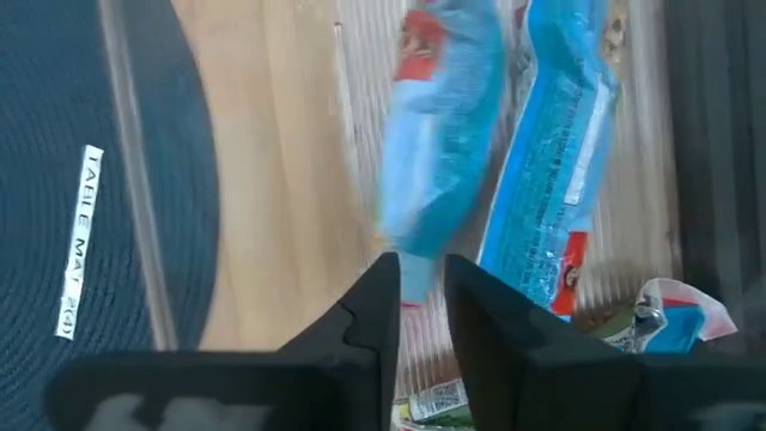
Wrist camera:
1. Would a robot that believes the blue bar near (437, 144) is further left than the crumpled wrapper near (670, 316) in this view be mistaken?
No.
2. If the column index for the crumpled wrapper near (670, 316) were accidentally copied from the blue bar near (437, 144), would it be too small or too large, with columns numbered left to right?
Too small.
